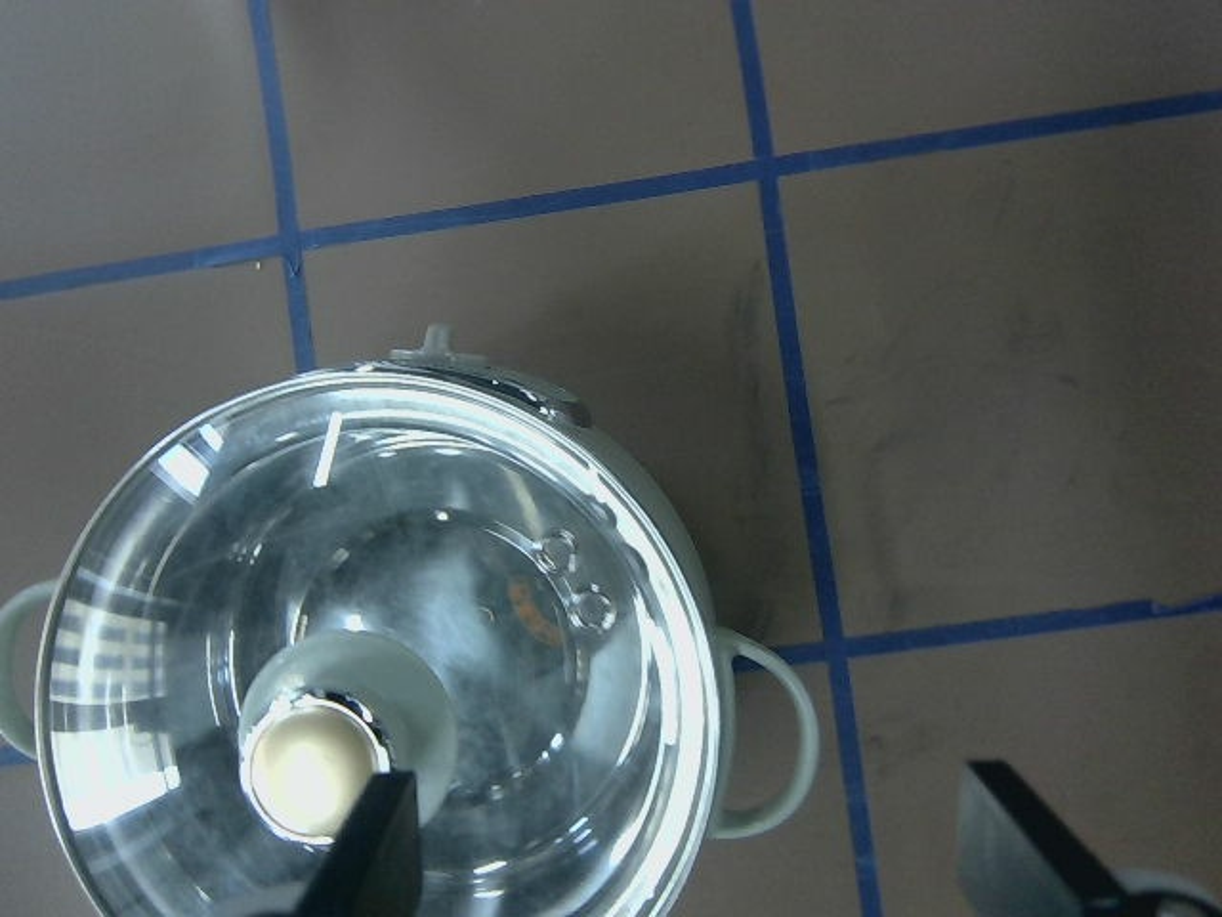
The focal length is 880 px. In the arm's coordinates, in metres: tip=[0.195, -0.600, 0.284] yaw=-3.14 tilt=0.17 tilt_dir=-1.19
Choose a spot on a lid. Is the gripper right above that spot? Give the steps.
Lid: pixel (409, 511)
Where the gripper would land: (678, 651)
Gap right in the image ~ -0.115 m
Gap up in the image ~ 0.051 m
Image right, in the arm's axes = (cos(yaw), sin(yaw)) = (cos(-3.14), sin(-3.14)) = (-1.000, -0.002)
Image up, in the arm's axes = (-sin(yaw), cos(yaw)) = (0.002, -1.000)
Move = gap right * image right + gap up * image up = -0.115 * (-1.000, -0.002) + 0.051 * (0.002, -1.000) = (0.115, -0.051) m
New position = tip + move = (0.195, -0.600) + (0.115, -0.051) = (0.310, -0.651) m
Distance to move = sqrt(0.115**2 + (-0.051)**2) = 0.126 m
Lined up (within 0.02 m)? 0.126 >= 0.02, so no
